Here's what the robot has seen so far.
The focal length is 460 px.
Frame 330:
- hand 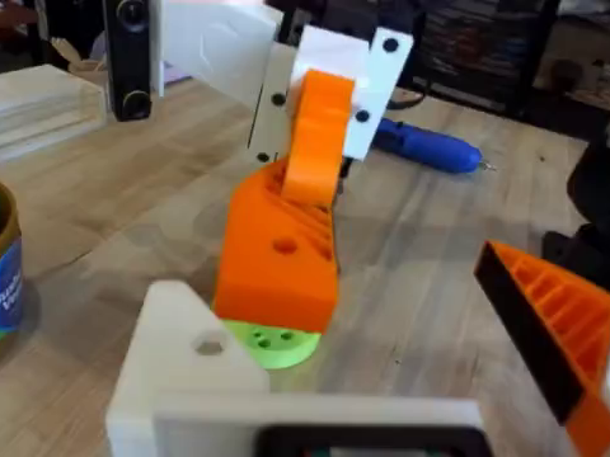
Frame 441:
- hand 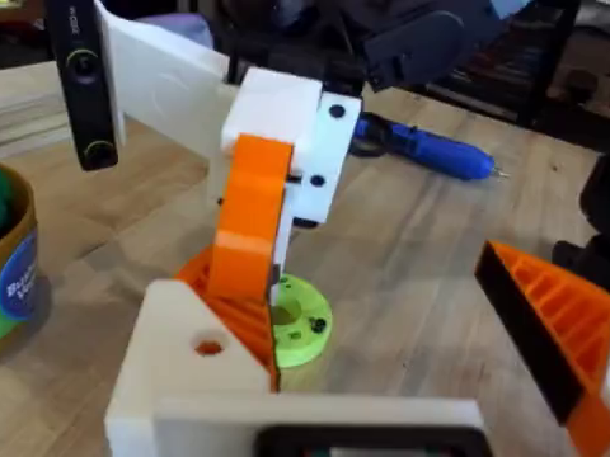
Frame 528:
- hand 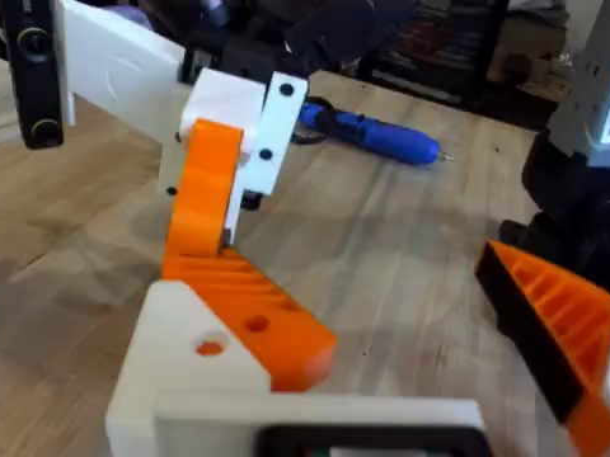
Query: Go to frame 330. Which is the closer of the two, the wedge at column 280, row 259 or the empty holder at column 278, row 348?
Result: The wedge
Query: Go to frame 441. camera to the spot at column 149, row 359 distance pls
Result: 10.2 cm
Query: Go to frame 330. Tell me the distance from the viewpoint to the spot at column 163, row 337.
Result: 11.2 cm
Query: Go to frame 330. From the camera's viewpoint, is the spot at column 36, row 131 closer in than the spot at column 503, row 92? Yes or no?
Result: Yes
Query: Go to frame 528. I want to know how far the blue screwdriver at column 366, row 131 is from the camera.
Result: 67.5 cm
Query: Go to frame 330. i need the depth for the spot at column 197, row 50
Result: 28.7 cm
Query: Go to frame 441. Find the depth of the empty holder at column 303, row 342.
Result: 35.2 cm
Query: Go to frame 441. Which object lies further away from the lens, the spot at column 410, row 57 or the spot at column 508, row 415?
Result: The spot at column 508, row 415
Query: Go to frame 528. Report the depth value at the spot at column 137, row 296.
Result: 37.5 cm
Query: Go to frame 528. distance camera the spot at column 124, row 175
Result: 52.0 cm
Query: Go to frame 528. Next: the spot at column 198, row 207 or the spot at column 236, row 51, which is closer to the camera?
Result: The spot at column 198, row 207
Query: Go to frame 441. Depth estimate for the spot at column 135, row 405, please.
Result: 9.1 cm
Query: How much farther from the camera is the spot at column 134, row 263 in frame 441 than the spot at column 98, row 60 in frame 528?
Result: 14.0 cm
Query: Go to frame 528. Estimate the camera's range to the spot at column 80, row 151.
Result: 54.3 cm
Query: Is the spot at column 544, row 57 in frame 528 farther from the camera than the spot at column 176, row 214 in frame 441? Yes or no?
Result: Yes
